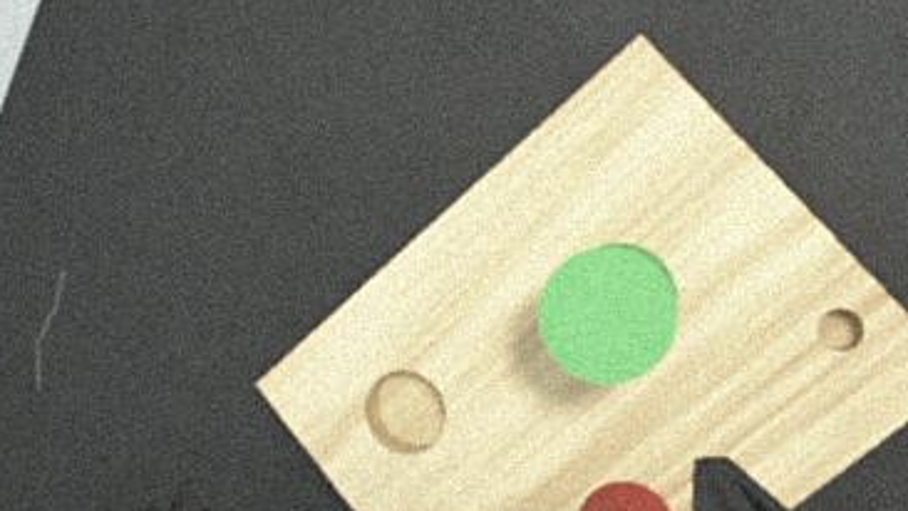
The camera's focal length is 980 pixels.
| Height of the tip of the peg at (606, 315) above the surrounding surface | 47 mm |
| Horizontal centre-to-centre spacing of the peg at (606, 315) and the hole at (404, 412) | 62 mm |
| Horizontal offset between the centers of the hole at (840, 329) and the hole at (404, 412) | 107 mm |
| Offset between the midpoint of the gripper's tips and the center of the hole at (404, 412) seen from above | 43 mm |
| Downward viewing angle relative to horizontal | 77° |
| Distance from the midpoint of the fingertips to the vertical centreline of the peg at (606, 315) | 21 mm |
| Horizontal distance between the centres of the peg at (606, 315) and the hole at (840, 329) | 50 mm |
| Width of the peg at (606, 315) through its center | 27 mm |
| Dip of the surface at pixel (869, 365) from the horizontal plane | 0° |
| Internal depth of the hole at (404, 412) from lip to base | 13 mm |
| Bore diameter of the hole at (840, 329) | 10 mm |
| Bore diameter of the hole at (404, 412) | 22 mm |
